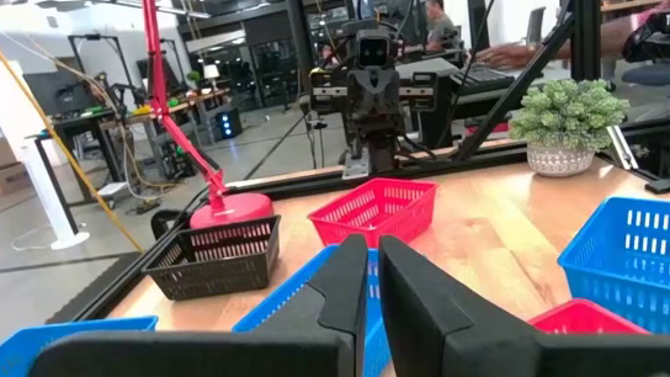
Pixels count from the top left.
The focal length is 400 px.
Looking through the camera, the surface at (255, 94) is about 16.1 feet away.
The estimated depth of the surface at (382, 207) from the camera is 2.0 feet.
The estimated depth of the surface at (31, 274) from the camera is 9.1 feet.
Out of the surface at (514, 33) and the surface at (394, 35), the one further from the camera is the surface at (514, 33).
Looking through the camera, the surface at (184, 57) is about 15.2 feet away.
The segment joining the surface at (184, 57) and the surface at (514, 33) has a length of 11.7 feet.
